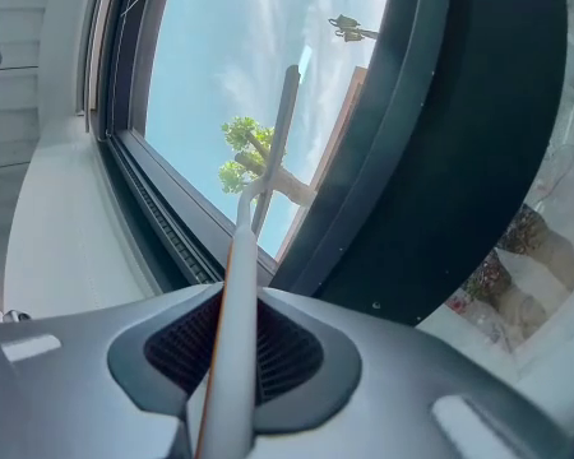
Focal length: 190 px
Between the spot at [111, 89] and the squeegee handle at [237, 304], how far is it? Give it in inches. 28.3 inches
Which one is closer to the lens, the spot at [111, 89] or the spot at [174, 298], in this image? the spot at [174, 298]
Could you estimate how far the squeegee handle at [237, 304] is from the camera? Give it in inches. 3.6 inches
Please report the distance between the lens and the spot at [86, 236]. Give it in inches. 9.5 inches
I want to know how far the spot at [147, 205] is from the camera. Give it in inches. 11.3 inches
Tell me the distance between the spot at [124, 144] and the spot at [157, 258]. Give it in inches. 16.3 inches
